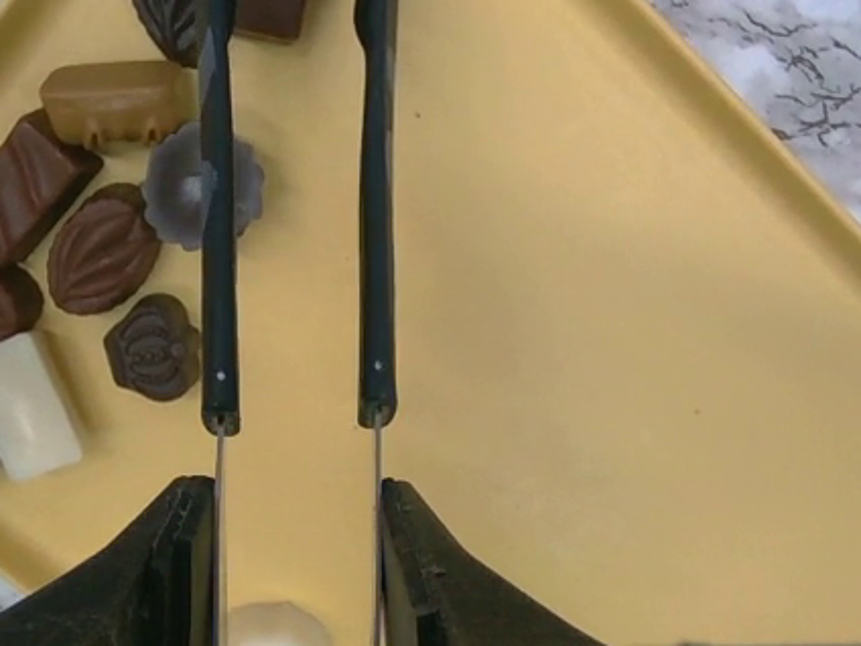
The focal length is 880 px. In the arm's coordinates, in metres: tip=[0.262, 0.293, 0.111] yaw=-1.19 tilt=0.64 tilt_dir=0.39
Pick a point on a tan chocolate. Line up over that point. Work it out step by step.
Tan chocolate: pixel (112, 102)
Spot straight below the gripper: (316, 378)
Gap right in the image ≈ -0.046 m
Gap up in the image ≈ 0.070 m
Image right, in the arm's axes = (cos(yaw), sin(yaw)) = (cos(-1.19), sin(-1.19)) = (0.372, -0.928)
Image up, in the arm's axes = (-sin(yaw), cos(yaw)) = (0.928, 0.372)
Move = gap right × image right + gap up × image up = -0.046 × (0.372, -0.928) + 0.070 × (0.928, 0.372) = (0.048, 0.069) m
Goal = tip + move = (0.262, 0.293) + (0.048, 0.069) = (0.310, 0.362) m
Length of the move = √(0.048² + 0.069²) = 0.084 m
Lined up already (within 0.02 m)? 0.084 ≥ 0.02, so no
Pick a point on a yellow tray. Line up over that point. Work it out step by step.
Yellow tray: pixel (709, 437)
Spot straight below the gripper: (316, 378)
Gap right in the image ≈ 0.109 m
Gap up in the image ≈ -0.018 m
Image right, in the arm's axes = (cos(yaw), sin(yaw)) = (cos(-1.19), sin(-1.19)) = (0.372, -0.928)
Image up, in the arm's axes = (-sin(yaw), cos(yaw)) = (0.928, 0.372)
Move = gap right × image right + gap up × image up = 0.109 × (0.372, -0.928) + (-0.018) × (0.928, 0.372) = (0.024, -0.108) m
Goal = tip + move = (0.262, 0.293) + (0.024, -0.108) = (0.286, 0.185) m
Length of the move = √(0.024² + (-0.108)²) = 0.111 m
Lined up already (within 0.02 m)? 0.111 ≥ 0.02, so no
